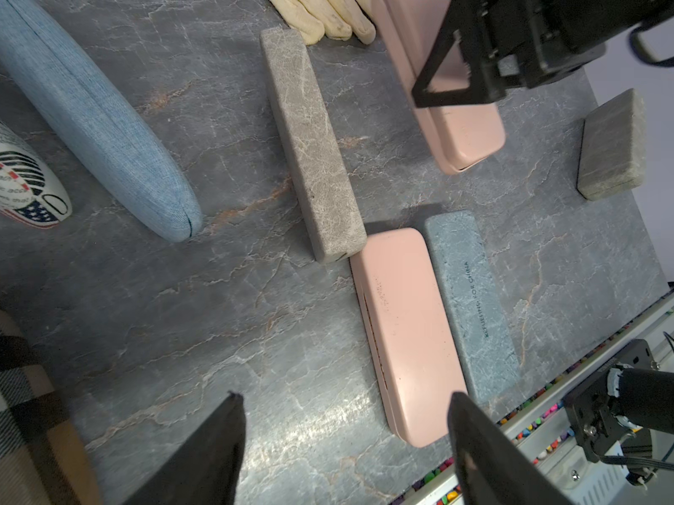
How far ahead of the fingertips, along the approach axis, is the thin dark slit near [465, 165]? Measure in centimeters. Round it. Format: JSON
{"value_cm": 17}

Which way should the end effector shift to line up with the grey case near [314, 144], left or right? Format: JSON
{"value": "left"}

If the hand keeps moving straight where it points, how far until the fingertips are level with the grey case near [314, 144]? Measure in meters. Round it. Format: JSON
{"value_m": 0.14}

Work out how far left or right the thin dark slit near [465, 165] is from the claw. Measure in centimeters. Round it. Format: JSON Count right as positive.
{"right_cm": 10}

